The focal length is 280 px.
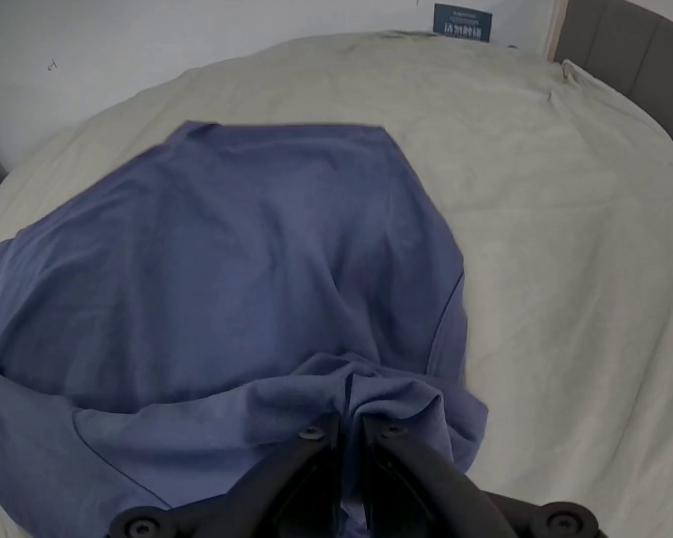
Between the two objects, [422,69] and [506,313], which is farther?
[422,69]

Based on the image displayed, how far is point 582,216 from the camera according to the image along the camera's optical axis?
17.0cm

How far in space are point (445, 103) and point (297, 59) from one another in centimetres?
32.7

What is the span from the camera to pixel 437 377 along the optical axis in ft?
0.39

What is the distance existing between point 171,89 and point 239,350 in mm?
645

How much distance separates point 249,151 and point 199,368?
0.542ft

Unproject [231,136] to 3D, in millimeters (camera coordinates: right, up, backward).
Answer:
(-93, 117, -222)

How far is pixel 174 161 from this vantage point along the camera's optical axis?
21.3 cm

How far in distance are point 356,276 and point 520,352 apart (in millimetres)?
99

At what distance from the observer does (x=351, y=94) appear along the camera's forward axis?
0.988ft

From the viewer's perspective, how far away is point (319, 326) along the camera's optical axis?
0.452ft

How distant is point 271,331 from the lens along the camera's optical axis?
5.48 inches

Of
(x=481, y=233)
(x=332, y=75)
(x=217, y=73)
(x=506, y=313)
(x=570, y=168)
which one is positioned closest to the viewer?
(x=506, y=313)

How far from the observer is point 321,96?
0.30 meters

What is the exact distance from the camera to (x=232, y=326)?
143 mm

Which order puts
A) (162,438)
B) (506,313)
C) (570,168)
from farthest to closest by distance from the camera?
1. (570,168)
2. (506,313)
3. (162,438)

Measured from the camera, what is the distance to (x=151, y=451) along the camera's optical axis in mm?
107

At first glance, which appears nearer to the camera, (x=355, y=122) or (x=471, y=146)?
(x=471, y=146)

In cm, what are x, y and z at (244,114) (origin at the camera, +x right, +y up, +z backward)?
(-11.2, 18.6, -30.0)

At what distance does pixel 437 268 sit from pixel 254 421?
4.70 inches

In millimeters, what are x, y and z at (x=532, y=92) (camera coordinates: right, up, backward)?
(295, 283, -312)

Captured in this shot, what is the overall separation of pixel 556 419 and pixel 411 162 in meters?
0.20

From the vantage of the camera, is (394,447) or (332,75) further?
(332,75)
